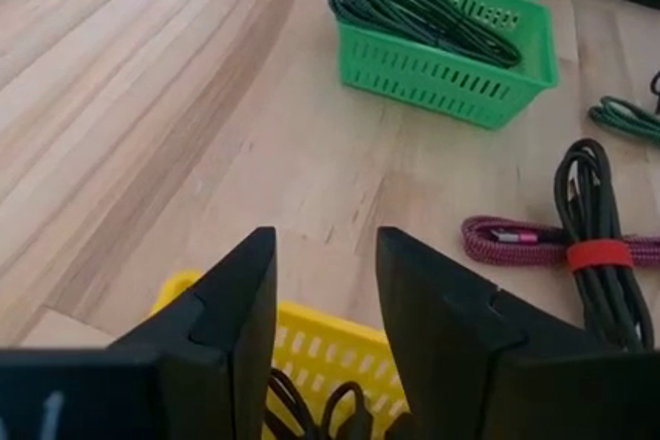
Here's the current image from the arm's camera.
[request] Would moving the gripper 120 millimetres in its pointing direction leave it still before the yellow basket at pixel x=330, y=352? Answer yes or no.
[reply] No
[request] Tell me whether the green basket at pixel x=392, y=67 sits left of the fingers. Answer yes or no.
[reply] No
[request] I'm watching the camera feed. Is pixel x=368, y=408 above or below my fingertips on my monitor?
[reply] Below
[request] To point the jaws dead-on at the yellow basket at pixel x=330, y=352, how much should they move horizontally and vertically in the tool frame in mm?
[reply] 8 millimetres right, then 80 millimetres down
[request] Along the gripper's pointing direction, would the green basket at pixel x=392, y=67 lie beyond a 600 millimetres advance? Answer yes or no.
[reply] No
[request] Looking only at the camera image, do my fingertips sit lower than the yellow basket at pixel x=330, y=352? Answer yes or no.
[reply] No
